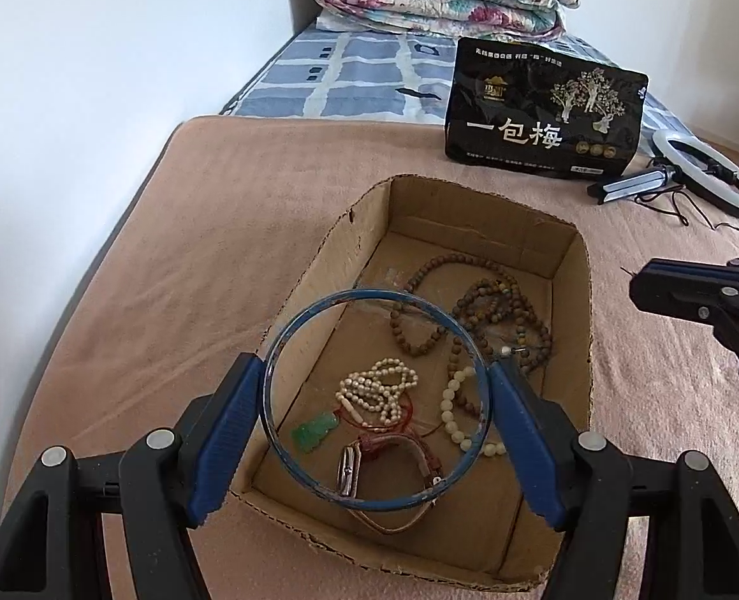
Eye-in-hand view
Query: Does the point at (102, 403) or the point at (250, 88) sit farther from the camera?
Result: the point at (250, 88)
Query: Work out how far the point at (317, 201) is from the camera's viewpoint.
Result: 15 inches
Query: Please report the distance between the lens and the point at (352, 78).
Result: 25 inches
